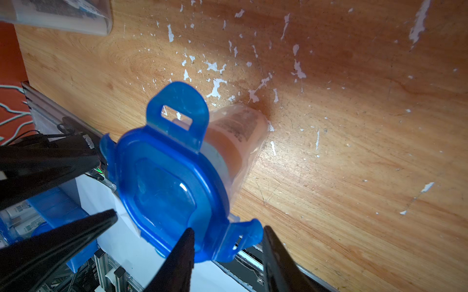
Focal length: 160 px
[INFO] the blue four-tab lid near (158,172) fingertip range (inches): 2.1
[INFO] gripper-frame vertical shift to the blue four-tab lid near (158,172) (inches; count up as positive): 1.1
